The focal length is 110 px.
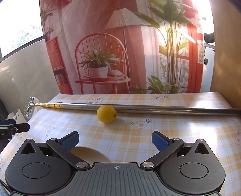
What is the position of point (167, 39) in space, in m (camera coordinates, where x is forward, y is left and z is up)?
(0.514, -0.298, 0.375)

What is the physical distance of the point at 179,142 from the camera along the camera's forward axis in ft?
0.257

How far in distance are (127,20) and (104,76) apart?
0.427 meters

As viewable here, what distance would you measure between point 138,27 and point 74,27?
0.461 metres

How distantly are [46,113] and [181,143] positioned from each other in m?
0.532

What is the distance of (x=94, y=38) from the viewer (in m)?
0.654

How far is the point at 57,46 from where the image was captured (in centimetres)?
76.9

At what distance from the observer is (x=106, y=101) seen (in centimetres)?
47.1

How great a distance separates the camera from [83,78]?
0.876 metres

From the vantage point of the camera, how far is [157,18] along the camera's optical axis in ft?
1.523

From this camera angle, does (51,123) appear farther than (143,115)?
Yes

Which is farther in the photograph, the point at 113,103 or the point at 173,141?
the point at 113,103

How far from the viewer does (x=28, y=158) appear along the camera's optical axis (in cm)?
5.1

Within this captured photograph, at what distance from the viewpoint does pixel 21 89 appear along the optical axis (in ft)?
3.363

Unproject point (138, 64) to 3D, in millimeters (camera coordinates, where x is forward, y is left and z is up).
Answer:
(680, -145, 260)

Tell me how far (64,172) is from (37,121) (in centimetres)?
49.3

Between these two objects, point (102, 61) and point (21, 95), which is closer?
point (102, 61)
